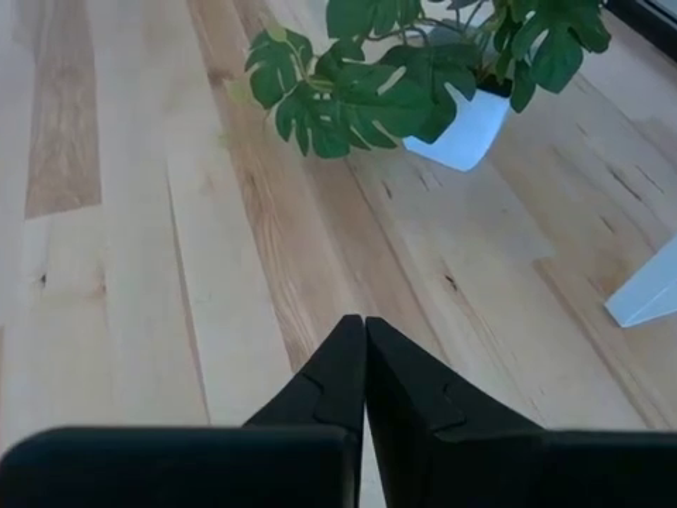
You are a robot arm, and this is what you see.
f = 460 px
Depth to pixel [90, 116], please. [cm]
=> 33.7
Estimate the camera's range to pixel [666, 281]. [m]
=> 0.221
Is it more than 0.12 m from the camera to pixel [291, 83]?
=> yes
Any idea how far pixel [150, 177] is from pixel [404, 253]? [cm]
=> 17.5
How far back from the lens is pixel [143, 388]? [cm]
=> 21.9
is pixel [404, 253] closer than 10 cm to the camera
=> no
